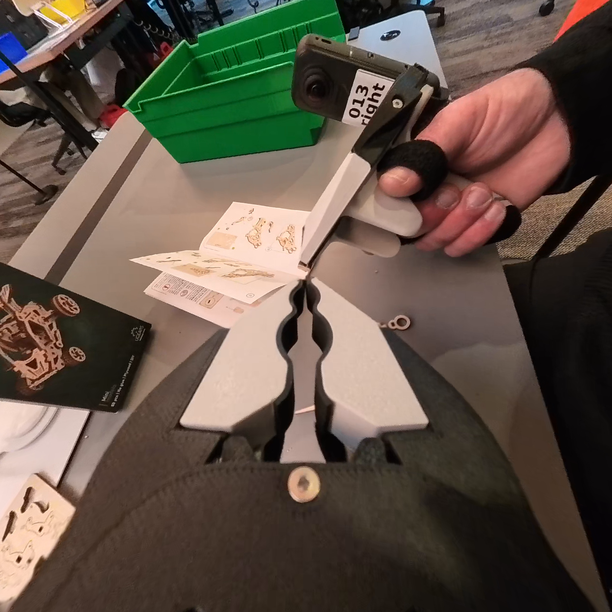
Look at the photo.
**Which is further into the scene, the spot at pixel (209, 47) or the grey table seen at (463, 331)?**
The spot at pixel (209, 47)

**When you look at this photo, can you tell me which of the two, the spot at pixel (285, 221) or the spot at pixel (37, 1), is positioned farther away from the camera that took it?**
The spot at pixel (37, 1)

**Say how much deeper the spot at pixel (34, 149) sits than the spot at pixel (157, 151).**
265.7 cm

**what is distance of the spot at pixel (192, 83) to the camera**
48.2 cm

